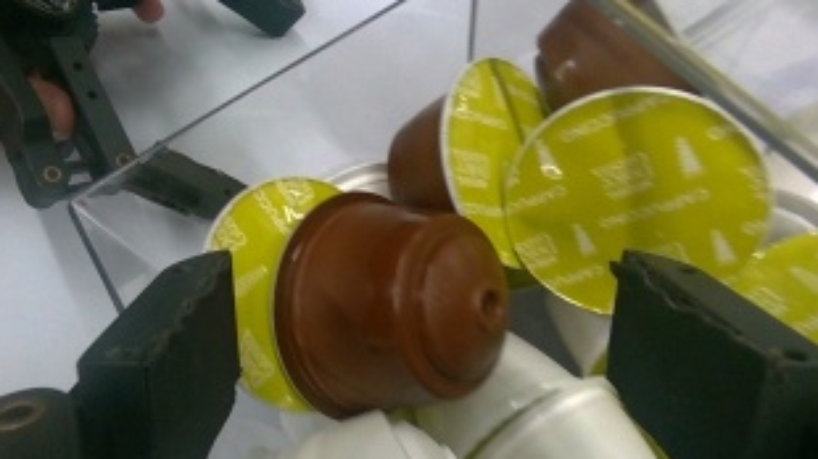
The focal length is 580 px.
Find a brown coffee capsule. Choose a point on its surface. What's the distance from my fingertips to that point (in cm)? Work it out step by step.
Where the fingertips would meet: at (419, 286), depth: about 11.2 cm
Brown coffee capsule: at (391, 286), depth: about 10.4 cm
Forward = object depth - fingertip depth = 10.4 - 11.2 = -0.8 cm
Right of the fingertips: about -0.6 cm
Down from the fingertips: about 0.0 cm
Total distance = sqrt(forward^2 + right^2 + down^2) = sqrt((-0.8)^2 + (-0.6)^2 + 0.0^2) = 1.0 cm
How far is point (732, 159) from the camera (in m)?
0.11
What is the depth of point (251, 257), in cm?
11.8
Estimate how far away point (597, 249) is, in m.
0.13
